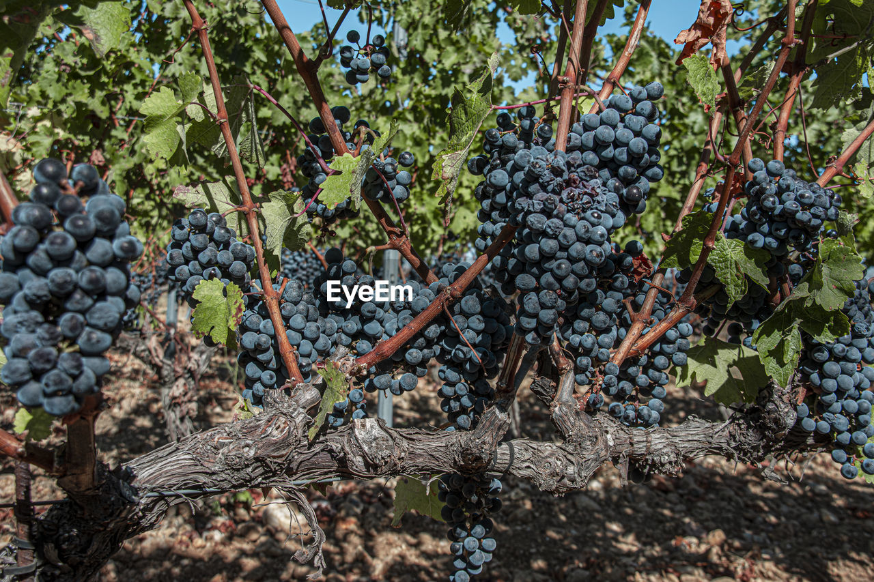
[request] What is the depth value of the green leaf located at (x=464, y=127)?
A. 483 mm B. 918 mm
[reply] A
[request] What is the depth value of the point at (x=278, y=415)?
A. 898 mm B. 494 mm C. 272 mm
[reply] B
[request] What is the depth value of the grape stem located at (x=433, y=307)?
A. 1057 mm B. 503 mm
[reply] B
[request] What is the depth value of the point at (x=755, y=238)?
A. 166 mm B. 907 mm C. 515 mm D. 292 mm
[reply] C
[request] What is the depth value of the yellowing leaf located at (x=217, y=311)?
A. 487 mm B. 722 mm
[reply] A
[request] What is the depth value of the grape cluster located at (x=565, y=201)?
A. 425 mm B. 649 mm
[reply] A
